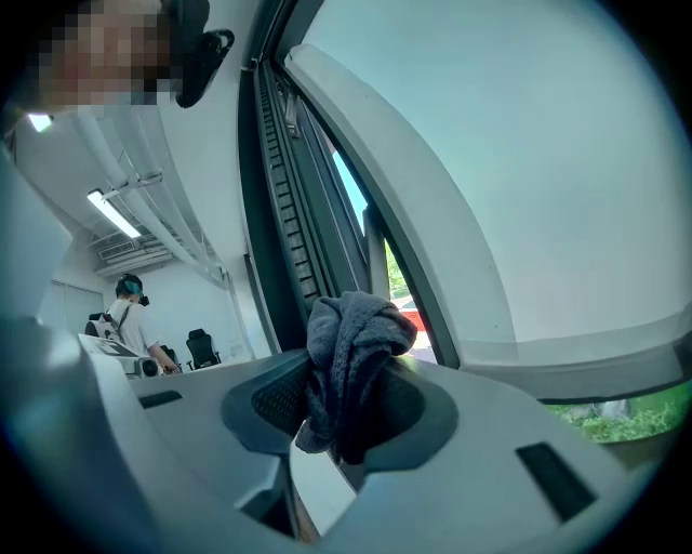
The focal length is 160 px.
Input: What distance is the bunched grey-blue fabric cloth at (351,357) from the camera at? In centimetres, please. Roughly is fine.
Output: 8 centimetres
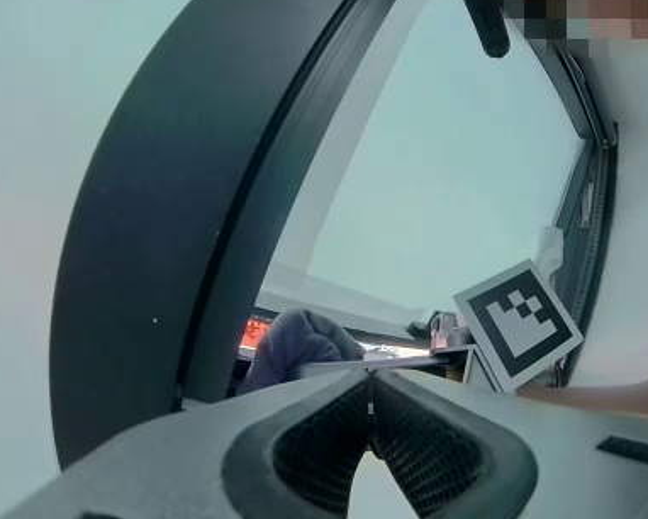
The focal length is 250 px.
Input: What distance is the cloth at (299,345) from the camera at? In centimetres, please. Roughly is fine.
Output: 19 centimetres
